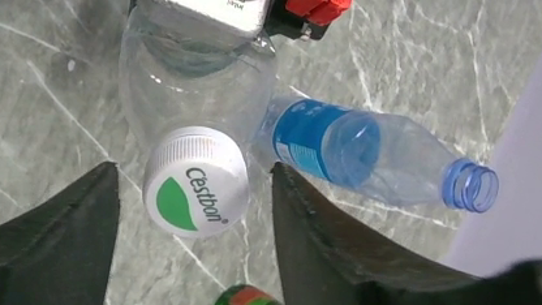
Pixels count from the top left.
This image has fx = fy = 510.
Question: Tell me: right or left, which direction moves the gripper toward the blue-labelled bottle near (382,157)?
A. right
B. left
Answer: A

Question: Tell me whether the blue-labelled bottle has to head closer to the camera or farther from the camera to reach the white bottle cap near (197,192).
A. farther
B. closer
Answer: B

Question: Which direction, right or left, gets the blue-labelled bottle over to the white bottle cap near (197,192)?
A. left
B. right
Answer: A

